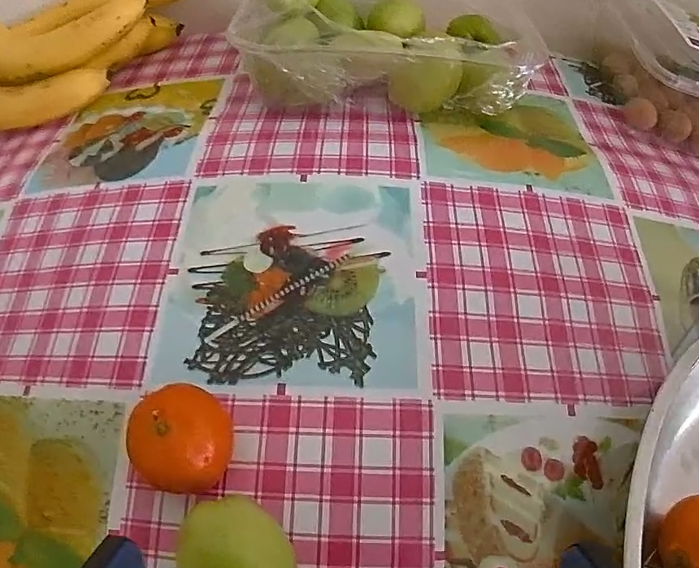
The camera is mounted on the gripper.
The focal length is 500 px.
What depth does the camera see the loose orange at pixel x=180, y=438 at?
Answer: 15.1 cm
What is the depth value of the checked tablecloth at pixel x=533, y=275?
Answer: 22.9 cm
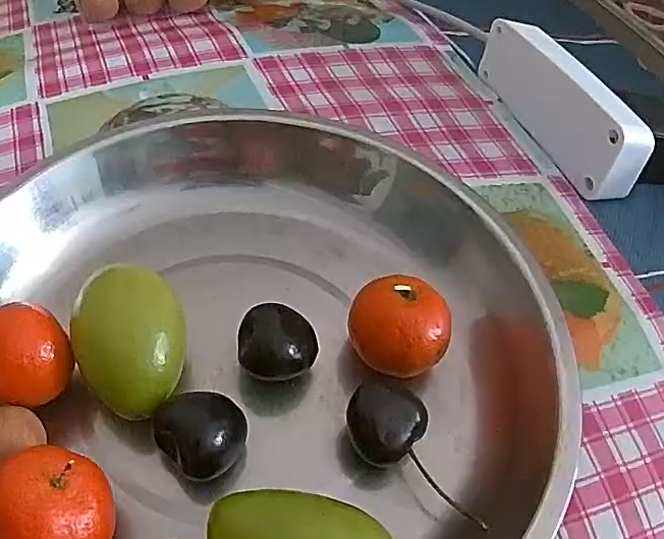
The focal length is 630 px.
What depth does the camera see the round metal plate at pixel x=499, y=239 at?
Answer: 23.3 cm
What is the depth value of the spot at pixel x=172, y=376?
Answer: 18.8 cm
